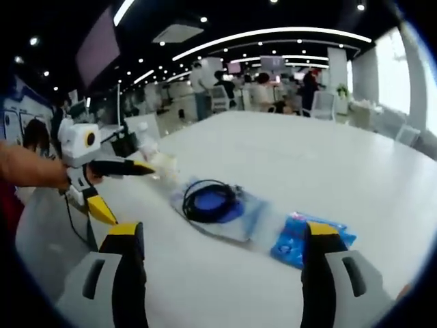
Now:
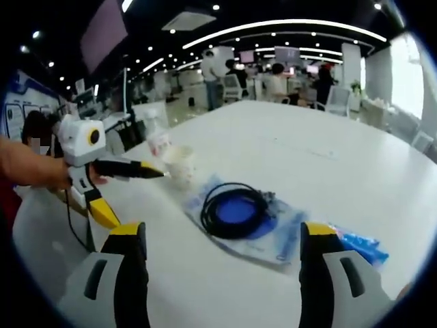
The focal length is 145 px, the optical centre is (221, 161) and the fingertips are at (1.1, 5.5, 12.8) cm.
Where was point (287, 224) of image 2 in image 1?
[252, 211]
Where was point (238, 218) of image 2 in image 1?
[211, 206]
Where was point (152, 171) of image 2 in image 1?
[144, 168]
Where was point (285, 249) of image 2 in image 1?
[249, 230]
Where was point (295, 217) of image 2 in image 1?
[258, 205]
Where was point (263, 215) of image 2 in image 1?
[231, 203]
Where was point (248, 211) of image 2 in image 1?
[219, 201]
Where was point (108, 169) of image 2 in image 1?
[104, 169]
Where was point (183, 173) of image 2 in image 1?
[169, 175]
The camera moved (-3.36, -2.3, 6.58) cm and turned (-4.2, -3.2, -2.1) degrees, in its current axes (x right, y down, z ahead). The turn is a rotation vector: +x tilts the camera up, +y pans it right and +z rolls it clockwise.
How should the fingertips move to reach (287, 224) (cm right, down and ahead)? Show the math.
Match in image 1: (252, 211)
Lens distortion: too large to triangulate
Depth by eye ≈ 20.1 cm
Right of the camera ≈ 10.8 cm
Down from the camera ≈ 10.2 cm
From the fingertips = (right, down, depth) − fingertips = (10.8, 10.2, 20.1) − (1.1, 5.5, 12.8) = (9.7, 4.7, 7.3) cm
Between the fingers? no
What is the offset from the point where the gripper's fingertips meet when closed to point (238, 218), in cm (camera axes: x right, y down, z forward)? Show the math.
Match in image 1: (211, 206)
Lens distortion: small
Corrected for the turn = (211, 206) rotated by (4.2, 3.2, 2.1) degrees = (218, 194)
Parallax in y = 194 − 218 = -24 px
Pixels from centre = 194 − 161 = 33 px
Depth = (focal length × move down − pixels from centre × move ahead) / parallax = (145 × (-2.3) − 33 × 6.58) / (-24) = (-333.5 − 217.14) / (-24) = -550.64 / (-24) = 22.9 cm
Right of the camera ≈ 3.0 cm
Down from the camera ≈ 9.5 cm
From the fingertips = (right, down, depth) − fingertips = (3.0, 9.5, 22.9) − (1.1, 5.5, 12.8) = (1.9, 4.0, 10.1) cm
Between the fingers? no
